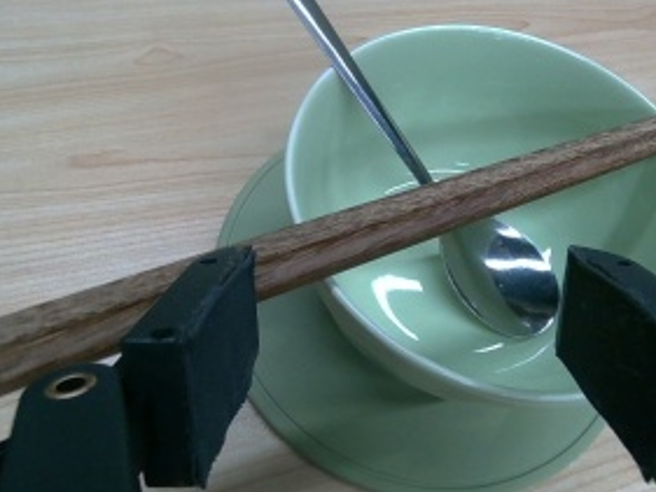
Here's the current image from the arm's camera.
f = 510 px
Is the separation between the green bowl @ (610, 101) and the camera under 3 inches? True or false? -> false
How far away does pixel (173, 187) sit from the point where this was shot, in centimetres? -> 20.5
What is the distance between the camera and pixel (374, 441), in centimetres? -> 15.7
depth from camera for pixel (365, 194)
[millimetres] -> 184
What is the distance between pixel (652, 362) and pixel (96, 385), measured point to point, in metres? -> 0.076
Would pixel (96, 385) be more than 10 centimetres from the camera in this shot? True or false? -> false
